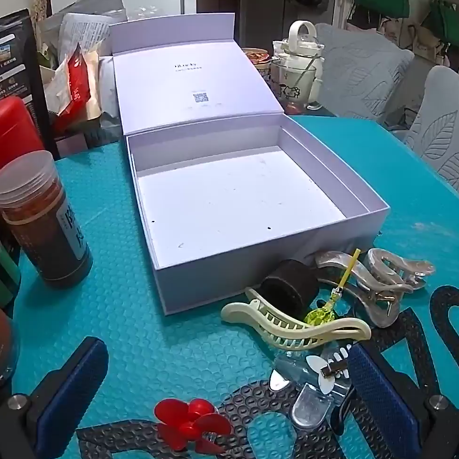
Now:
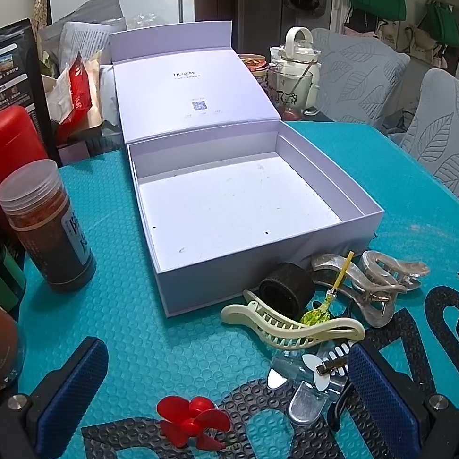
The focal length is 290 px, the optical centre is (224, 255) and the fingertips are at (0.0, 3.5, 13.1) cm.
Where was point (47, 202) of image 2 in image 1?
[42, 195]
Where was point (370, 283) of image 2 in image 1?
[376, 281]
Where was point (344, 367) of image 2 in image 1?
[348, 368]
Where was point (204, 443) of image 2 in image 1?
[203, 446]
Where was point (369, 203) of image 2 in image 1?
[374, 199]
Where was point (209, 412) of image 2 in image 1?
[208, 416]
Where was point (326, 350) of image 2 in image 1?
[330, 351]
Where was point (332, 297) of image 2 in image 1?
[337, 296]
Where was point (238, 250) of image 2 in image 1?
[240, 246]
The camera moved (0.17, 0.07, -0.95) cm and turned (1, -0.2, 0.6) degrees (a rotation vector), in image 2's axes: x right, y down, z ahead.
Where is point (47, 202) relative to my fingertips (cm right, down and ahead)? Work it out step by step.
Match in image 1: (42, 195)
Lens distortion: too large to triangulate
Depth ≈ 19.1 cm
Right of the camera ≈ -13.6 cm
Down from the camera ≈ -4.0 cm
From the fingertips = (right, down, depth) − fingertips = (-13.6, -4.0, 19.1) − (0.0, 3.5, 13.1) = (-13.6, -7.5, 6.0) cm
Would closing now pinch that exact spot? no
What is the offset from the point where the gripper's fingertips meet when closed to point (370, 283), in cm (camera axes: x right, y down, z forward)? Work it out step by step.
Match in image 1: (376, 281)
Lens distortion: too large to triangulate
Depth ≈ 22.3 cm
Right of the camera ≈ 12.4 cm
Down from the camera ≈ 2.4 cm
From the fingertips = (right, down, depth) − fingertips = (12.4, 2.4, 22.3) − (0.0, 3.5, 13.1) = (12.4, -1.1, 9.2) cm
Would closing now pinch that exact spot? no
